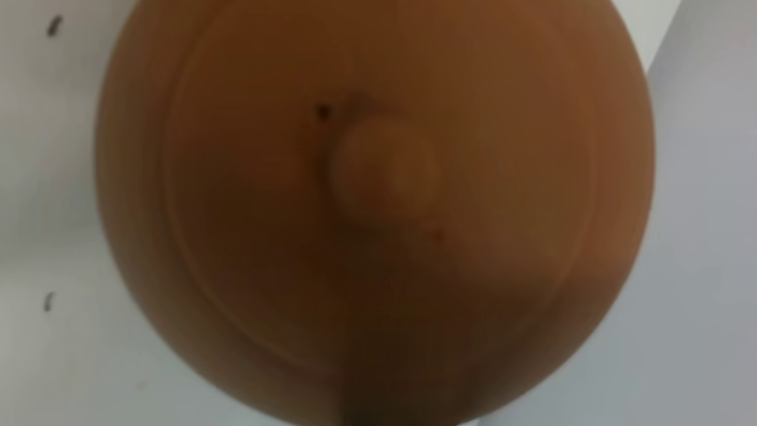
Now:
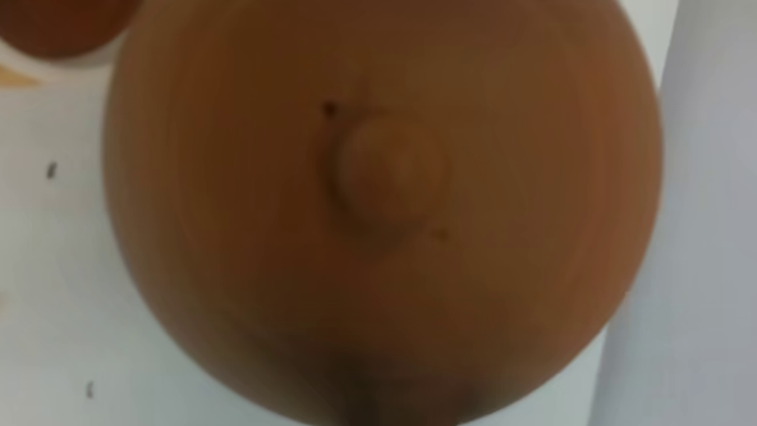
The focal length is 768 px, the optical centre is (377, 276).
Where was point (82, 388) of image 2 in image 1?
[41, 298]
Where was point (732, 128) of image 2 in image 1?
[718, 99]
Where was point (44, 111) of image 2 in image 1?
out of view
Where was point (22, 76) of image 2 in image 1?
out of view
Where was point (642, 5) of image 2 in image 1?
out of view
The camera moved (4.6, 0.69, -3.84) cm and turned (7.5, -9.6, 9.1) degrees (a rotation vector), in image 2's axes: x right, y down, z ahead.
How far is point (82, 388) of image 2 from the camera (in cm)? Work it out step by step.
Same point in image 1: (41, 298)
Lens distortion: small
Without the rotation = (41, 298) rotated by (-7.5, 9.6, -9.1) degrees = (196, 436)
Shift in x = 196 - 82 = 114 px
Pixels from centre = 196 - 377 = -181 px
Depth = (focal length * move right - pixels from centre * move ahead) / shift = (768 * 4.6 - (-181) * (-3.84)) / 114 = (3532.8 - 695.04) / 114 = 2837.76 / 114 = 24.9 cm
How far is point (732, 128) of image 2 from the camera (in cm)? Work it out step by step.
Same point in image 1: (718, 99)
Lens distortion: small
Without the rotation = (718, 99) rotated by (-7.5, 9.6, -9.1) degrees = (846, 126)
Shift in x = 846 - 732 = 114 px
Pixels from centre = 846 - 377 = 469 px
Depth = (focal length * move right - pixels from centre * move ahead) / shift = (768 * 4.6 - 469 * (-3.84)) / 114 = (3532.8 - (-1800.96)) / 114 = 5333.76 / 114 = 46.8 cm
